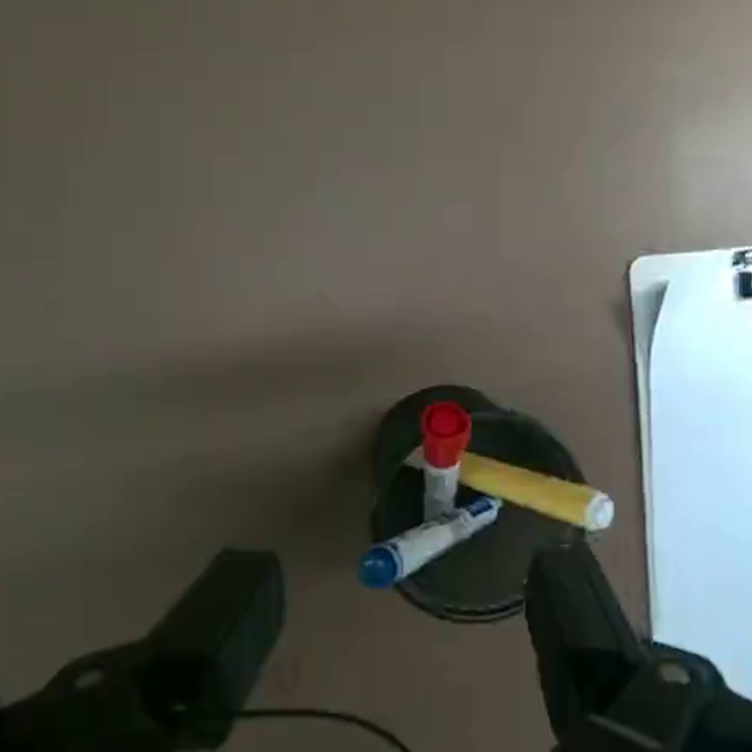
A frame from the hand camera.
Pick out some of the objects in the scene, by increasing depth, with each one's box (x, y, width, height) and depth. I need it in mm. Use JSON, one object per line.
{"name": "red marker", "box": [421, 402, 51, 118], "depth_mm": 219}
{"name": "blue marker", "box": [360, 498, 142, 90], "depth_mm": 224}
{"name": "yellow marker", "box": [407, 449, 207, 83], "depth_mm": 242}

